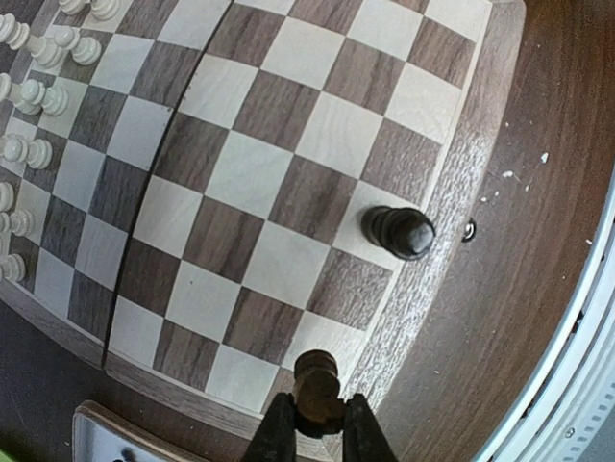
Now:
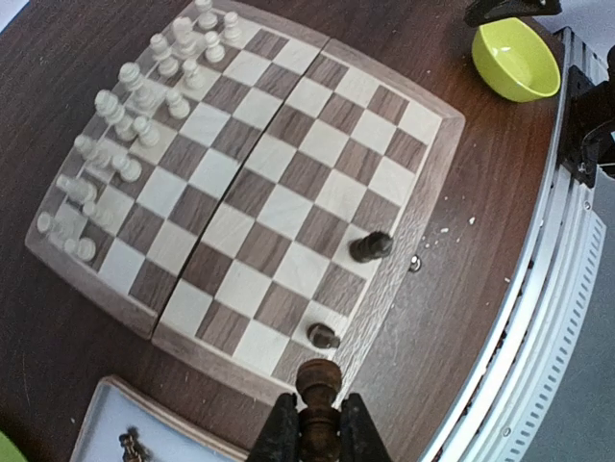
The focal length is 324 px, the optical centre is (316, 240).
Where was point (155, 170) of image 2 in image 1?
[66, 147]
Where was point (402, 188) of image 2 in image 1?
[442, 113]
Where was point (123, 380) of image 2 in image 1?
[100, 407]
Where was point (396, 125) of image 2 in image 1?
[421, 13]
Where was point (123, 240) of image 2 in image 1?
[47, 249]
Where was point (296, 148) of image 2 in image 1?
[257, 68]
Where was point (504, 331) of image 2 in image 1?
[582, 312]
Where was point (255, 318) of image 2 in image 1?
[225, 341]
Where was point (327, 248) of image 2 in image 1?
[323, 227]
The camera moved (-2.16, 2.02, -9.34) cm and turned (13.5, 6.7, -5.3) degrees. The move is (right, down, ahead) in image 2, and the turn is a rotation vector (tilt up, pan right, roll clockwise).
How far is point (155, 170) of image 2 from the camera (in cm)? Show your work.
Match in image 1: (66, 147)
Lens distortion: too large to triangulate
Estimated depth ≈ 21.7 cm
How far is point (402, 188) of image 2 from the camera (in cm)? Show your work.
Match in image 1: (442, 113)
Lens distortion: too large to triangulate
Estimated depth ≈ 24.2 cm
